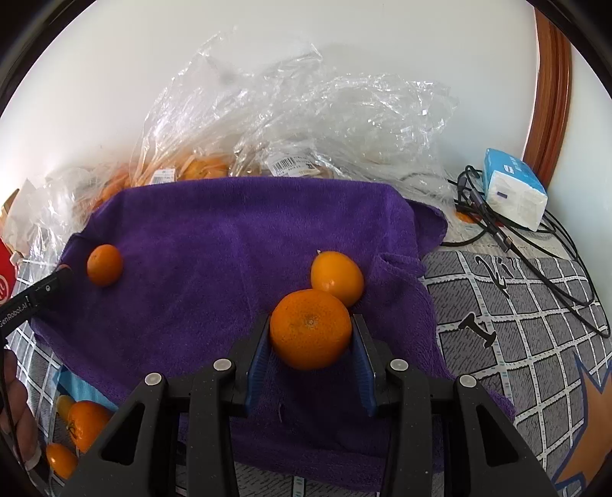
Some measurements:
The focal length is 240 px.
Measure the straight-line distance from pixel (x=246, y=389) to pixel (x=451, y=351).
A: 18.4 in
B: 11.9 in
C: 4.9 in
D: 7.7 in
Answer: C
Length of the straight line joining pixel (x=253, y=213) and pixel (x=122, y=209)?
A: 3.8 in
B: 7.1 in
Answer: B
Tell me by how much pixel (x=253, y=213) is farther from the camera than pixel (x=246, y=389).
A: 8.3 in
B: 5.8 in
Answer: B
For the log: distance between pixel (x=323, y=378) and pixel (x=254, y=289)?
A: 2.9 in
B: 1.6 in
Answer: A
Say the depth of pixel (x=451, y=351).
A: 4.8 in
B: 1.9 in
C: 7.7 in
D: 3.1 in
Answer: A
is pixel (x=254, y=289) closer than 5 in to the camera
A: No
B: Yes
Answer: A
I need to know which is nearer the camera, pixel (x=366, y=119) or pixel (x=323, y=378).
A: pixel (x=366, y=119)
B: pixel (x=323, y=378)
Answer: B
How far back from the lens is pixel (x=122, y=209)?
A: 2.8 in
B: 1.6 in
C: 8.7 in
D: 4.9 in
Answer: C
